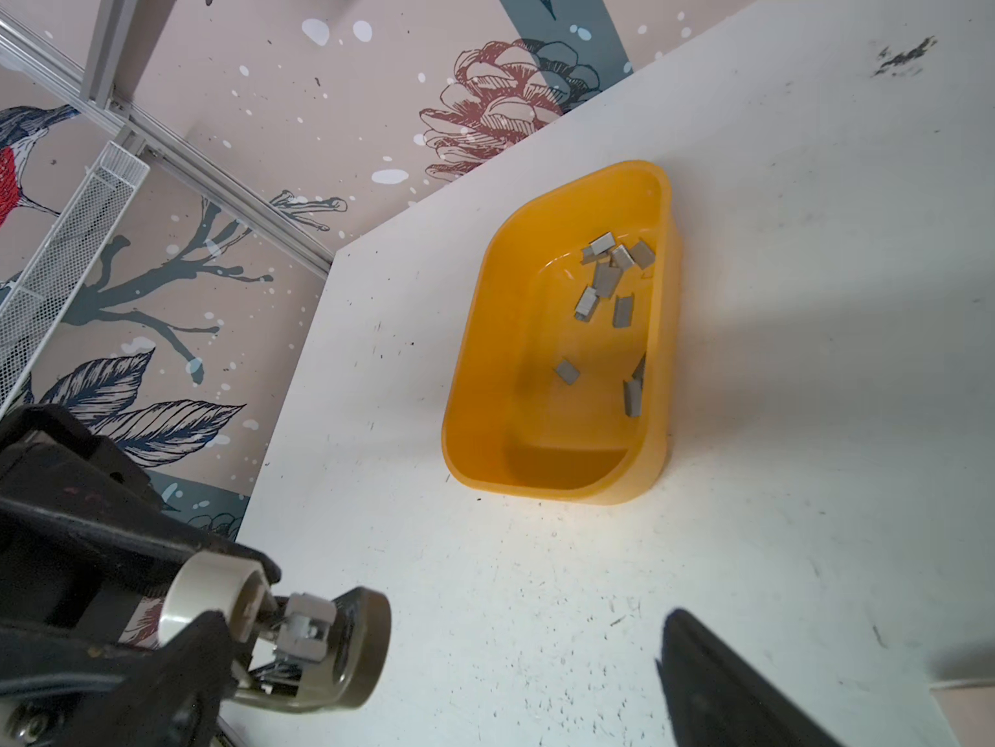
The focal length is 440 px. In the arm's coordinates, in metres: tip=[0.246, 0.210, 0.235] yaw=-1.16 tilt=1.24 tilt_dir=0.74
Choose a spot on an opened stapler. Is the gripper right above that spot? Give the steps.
Opened stapler: at (309, 632)
Spot straight below the gripper: (735, 684)
Offset right in the picture ≈ -0.037 m
Offset up in the picture ≈ 0.003 m
Picture right, in the arm's axes = (cos(yaw), sin(yaw)) = (cos(-1.16), sin(-1.16)) = (0.399, -0.917)
Picture up, in the arm's axes = (-sin(yaw), cos(yaw)) = (0.917, 0.399)
Move = offset right × picture right + offset up × picture up = -0.037 × (0.399, -0.917) + 0.003 × (0.917, 0.399) = (-0.012, 0.035) m
Goal = tip + move = (0.246, 0.210) + (-0.012, 0.035) = (0.234, 0.245) m
Length of the move = √((-0.012)² + 0.035²) = 0.037 m
Lined up (within 0.02 m)? 0.037 ≥ 0.02, so no
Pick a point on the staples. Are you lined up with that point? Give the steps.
Staples: at (609, 276)
Spot straight below the gripper: (735, 684)
Offset right in the picture ≈ 0.009 m, ignoring height (the point only appears left of the landing spot because of the viewpoint)
Offset up in the picture ≈ 0.272 m
Picture right, in the arm's axes = (cos(yaw), sin(yaw)) = (cos(-1.16), sin(-1.16)) = (0.399, -0.917)
Picture up, in the arm's axes = (-sin(yaw), cos(yaw)) = (0.917, 0.399)
Move = offset right × picture right + offset up × picture up = 0.009 × (0.399, -0.917) + 0.272 × (0.917, 0.399) = (0.253, 0.100) m
Goal = tip + move = (0.246, 0.210) + (0.253, 0.100) = (0.499, 0.310) m
Length of the move = √(0.253² + 0.100²) = 0.272 m
Lined up (within 0.02 m)? 0.272 ≥ 0.02, so no
